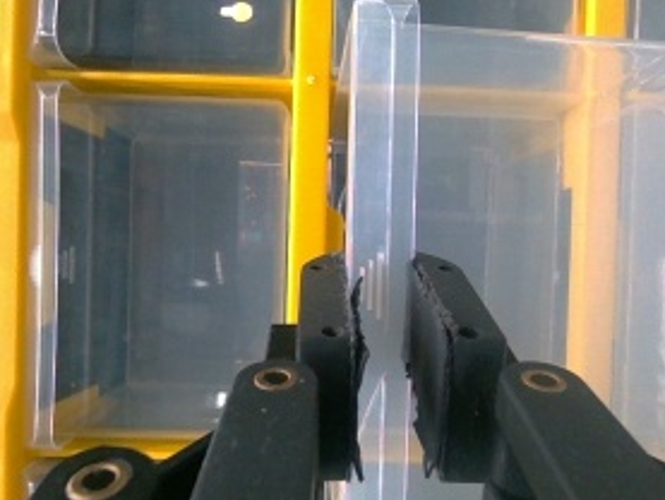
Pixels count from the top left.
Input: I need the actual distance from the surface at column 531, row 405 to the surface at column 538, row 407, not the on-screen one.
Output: About 0.001 m
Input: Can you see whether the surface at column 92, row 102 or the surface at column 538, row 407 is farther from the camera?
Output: The surface at column 92, row 102
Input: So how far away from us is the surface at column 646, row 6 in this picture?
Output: About 0.169 m
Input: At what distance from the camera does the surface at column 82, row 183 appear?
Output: About 0.174 m
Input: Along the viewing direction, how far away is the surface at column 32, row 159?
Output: About 0.163 m
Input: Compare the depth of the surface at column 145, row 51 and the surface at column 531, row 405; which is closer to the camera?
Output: The surface at column 531, row 405
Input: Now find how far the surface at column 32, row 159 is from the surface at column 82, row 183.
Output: About 0.017 m
